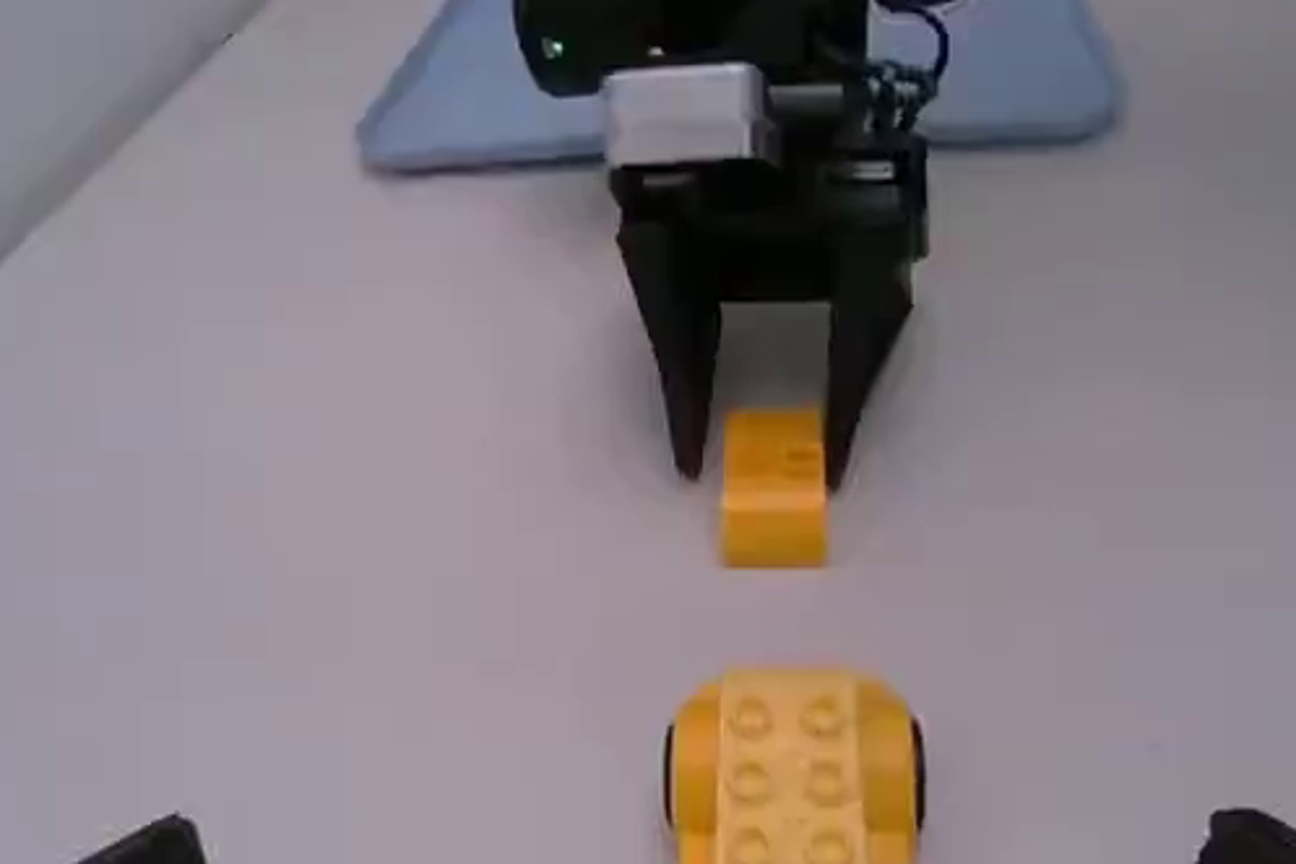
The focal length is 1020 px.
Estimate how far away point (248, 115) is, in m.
0.590
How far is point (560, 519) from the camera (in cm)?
33.5
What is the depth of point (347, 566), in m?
0.330
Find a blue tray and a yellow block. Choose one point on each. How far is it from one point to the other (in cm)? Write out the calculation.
Blue tray: pixel (1031, 76), depth ≈ 50.7 cm
Yellow block: pixel (771, 446), depth ≈ 32.1 cm
Offset in the image plane ≈ 24.3 cm
Depth offset = 50.7 - 32.1 = 18.6 cm
Distance = √(offset in the image plane² + depth offset²) = √(24.3² + 18.6²) = 30.6 cm
